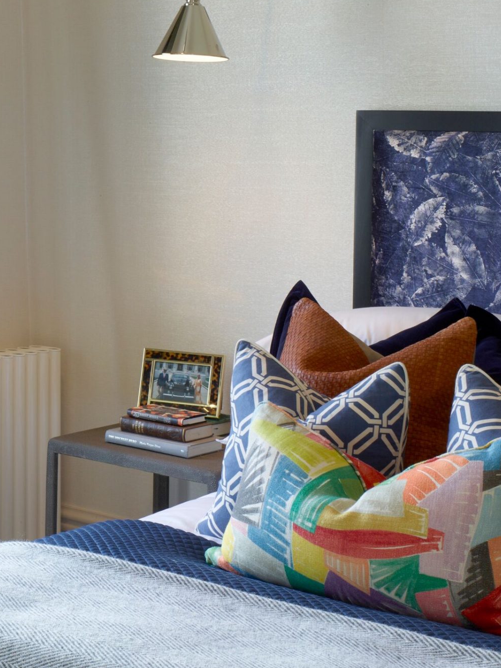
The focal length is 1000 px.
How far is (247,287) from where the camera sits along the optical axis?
286cm

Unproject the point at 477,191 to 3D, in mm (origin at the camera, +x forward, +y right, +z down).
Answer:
(2426, 547, -345)

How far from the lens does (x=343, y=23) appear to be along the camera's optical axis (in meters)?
2.60

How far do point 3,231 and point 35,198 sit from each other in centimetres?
15

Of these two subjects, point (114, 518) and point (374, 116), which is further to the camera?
point (114, 518)

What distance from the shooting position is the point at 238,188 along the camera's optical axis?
2.85m

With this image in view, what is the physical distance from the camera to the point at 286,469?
1.53m

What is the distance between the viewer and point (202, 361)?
281 cm

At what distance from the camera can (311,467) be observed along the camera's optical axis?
1.52 metres

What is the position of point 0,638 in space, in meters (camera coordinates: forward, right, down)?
(1.29, -0.32, 0.39)

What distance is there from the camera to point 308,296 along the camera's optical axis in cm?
223

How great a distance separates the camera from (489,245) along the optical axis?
242 cm

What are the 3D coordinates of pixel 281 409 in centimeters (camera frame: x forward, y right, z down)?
(167, 5, 13)

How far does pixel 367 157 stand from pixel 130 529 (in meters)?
1.23

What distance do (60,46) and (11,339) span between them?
0.96m

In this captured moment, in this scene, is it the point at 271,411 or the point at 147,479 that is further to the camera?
the point at 147,479

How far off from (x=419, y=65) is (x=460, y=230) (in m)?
0.43

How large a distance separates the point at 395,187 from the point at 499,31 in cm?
45

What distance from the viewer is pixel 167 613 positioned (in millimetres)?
1370

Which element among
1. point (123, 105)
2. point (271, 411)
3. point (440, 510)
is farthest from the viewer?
point (123, 105)

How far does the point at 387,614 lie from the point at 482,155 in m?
1.34

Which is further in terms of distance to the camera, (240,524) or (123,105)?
(123,105)

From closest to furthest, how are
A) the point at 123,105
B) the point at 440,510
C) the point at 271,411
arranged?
the point at 440,510, the point at 271,411, the point at 123,105
